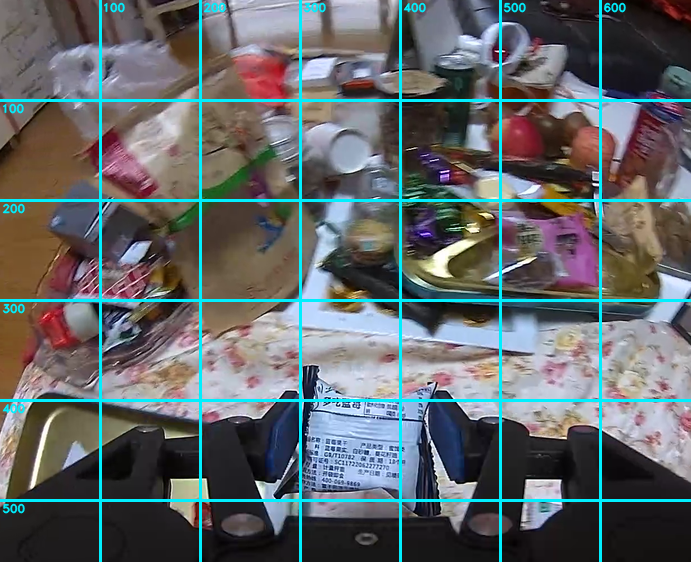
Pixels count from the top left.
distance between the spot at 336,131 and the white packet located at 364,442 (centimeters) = 38.8
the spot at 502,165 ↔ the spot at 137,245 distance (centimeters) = 41.4
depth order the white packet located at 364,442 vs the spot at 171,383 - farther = spot at 171,383
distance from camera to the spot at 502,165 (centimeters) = 41.8
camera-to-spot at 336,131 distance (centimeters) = 44.4
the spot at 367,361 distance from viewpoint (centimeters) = 37.1
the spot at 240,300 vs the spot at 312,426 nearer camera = spot at 312,426
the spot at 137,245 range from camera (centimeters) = 44.0
